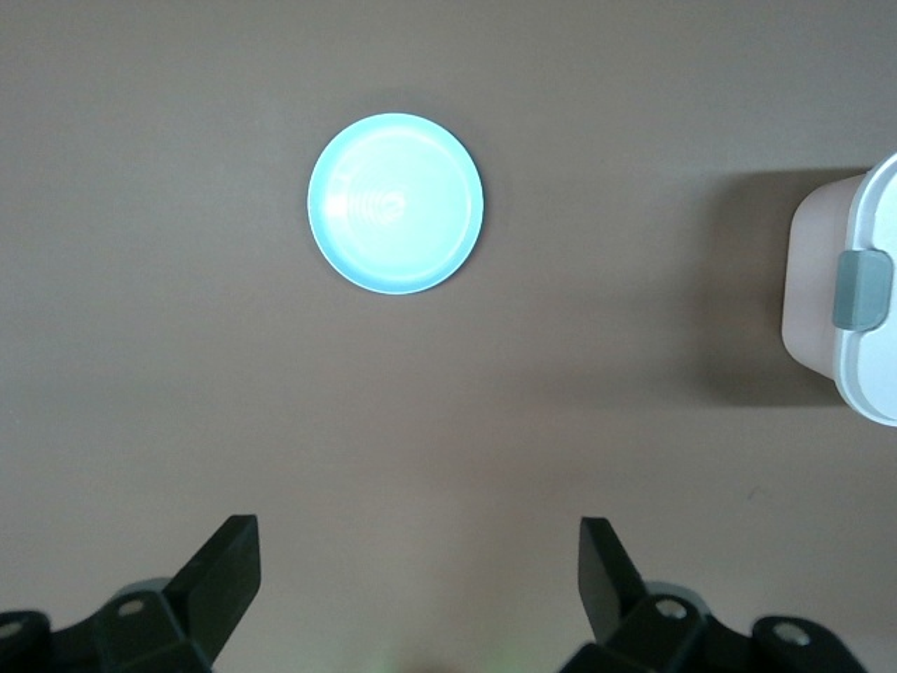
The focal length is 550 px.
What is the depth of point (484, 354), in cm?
61.9
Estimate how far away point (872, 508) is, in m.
0.636
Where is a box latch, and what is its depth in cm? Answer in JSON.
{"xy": [859, 289], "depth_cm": 43.6}
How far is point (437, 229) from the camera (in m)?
0.586
